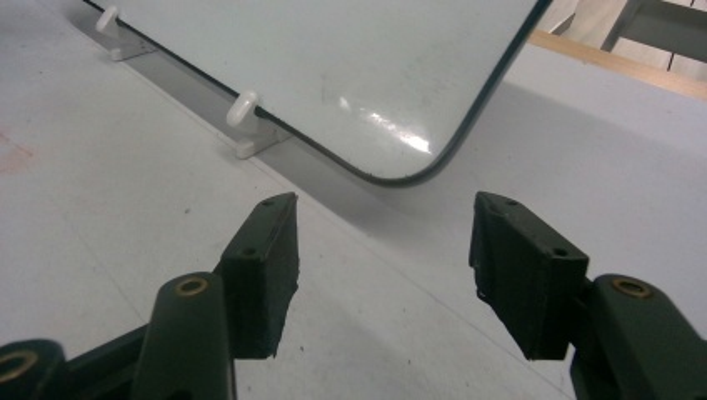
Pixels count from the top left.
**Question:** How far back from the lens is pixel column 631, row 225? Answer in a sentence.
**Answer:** The distance from the camera to pixel column 631, row 225 is 20.1 centimetres.

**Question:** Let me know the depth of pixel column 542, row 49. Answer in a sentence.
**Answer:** Pixel column 542, row 49 is at a depth of 34.6 centimetres.

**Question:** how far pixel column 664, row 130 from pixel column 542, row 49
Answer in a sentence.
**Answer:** The 3D distance between pixel column 664, row 130 and pixel column 542, row 49 comes to 13.3 centimetres.

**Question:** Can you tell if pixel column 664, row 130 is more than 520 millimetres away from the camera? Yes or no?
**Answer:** no

